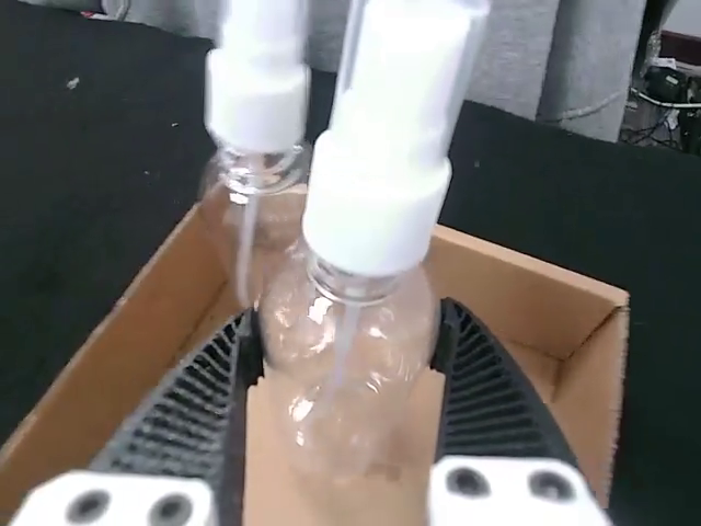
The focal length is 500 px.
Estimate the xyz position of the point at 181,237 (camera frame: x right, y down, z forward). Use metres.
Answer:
(-0.063, -0.007, 0.191)

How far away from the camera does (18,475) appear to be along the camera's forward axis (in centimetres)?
15.0

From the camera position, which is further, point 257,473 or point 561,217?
point 561,217

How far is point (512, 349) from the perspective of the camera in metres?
0.214

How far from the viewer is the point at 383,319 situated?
0.350ft

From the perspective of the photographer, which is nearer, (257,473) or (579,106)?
(257,473)

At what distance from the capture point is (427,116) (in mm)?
70

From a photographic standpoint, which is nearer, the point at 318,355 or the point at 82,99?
the point at 318,355

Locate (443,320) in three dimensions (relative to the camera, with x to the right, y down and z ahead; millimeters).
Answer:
(24, 16, 124)

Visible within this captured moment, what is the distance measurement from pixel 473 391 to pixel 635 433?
0.128 metres

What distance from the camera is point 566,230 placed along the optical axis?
0.239 meters

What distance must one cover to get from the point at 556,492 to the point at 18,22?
1.457 feet

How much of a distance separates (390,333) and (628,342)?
0.147 m

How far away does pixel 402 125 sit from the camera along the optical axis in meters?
0.070

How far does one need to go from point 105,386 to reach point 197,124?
0.173m

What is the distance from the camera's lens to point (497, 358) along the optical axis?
109 millimetres

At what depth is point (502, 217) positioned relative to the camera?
0.807 feet

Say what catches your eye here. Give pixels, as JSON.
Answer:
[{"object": "clear spray-topped bottle", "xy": [341, 374]}]
